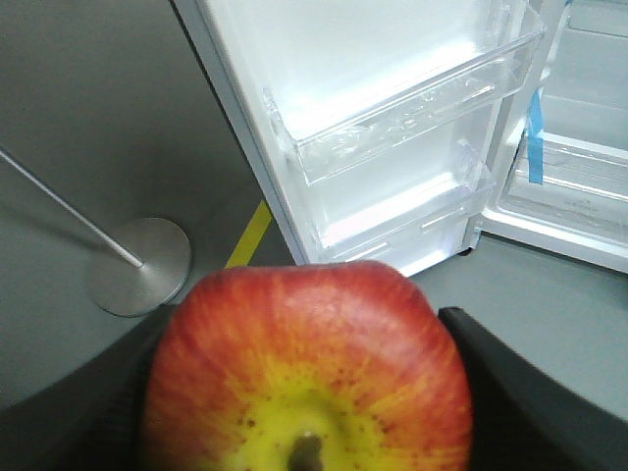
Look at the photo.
Input: I'd like the distance from the camera to the surface at (51, 66).
Output: 181 cm
Input: What distance is there between the surface at (111, 224) and the surface at (331, 370)?
Output: 144 cm
Input: How much is the distance from the surface at (327, 112) to the surface at (149, 365)?
Output: 47 cm
Input: From the camera, how far is the surface at (331, 370)?
Output: 9 cm
Input: Estimate the distance from the camera to the surface at (495, 358).
Output: 9 cm
Input: How far is the surface at (327, 112) from me, looking through this camera?
Output: 53 cm
Input: From this vantage point, how far off is the surface at (149, 365)?
Output: 9 cm
Input: camera distance: the surface at (111, 224) less than the surface at (166, 455)?
Output: no
